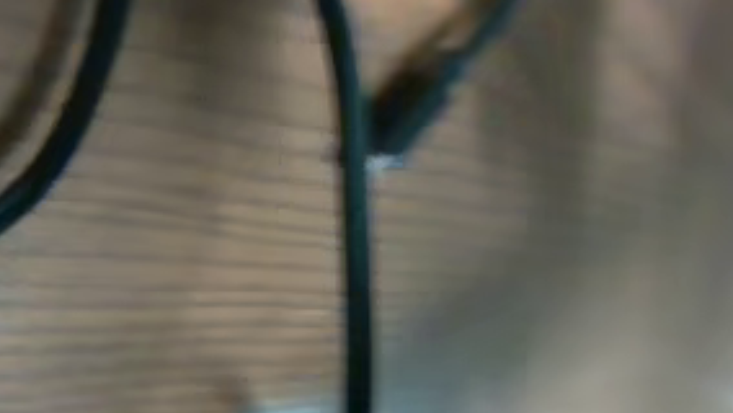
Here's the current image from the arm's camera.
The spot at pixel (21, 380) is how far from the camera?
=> Estimated at 11.7 cm.
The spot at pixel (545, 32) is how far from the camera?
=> Estimated at 19.7 cm.
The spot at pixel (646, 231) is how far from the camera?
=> Estimated at 29.3 cm.
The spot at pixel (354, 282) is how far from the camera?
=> Estimated at 17.5 cm.
